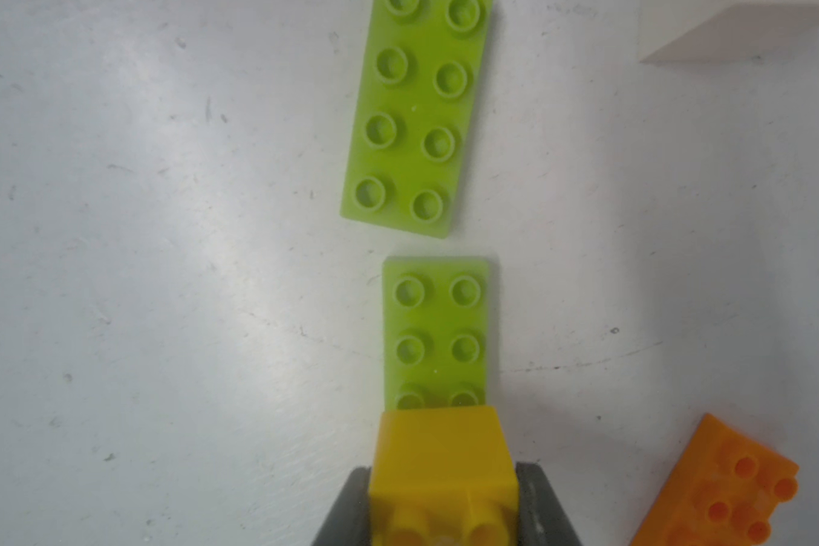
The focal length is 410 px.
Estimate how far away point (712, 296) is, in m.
0.134
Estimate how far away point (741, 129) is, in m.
0.126
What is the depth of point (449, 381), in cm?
12.1
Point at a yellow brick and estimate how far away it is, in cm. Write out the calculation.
Position in the image: (446, 493)
Endpoints: (369, 489), (516, 481)
Size in the image = sqrt((516 - 369)**2 + (489 - 481)**2) = 147 px
Actual size ~ 3.0 cm
Distance from the camera = focal length * actual size / size in the image = 410 * 3.0 / 147 = 8.4 cm
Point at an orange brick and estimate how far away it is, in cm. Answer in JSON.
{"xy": [727, 482], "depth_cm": 13.3}
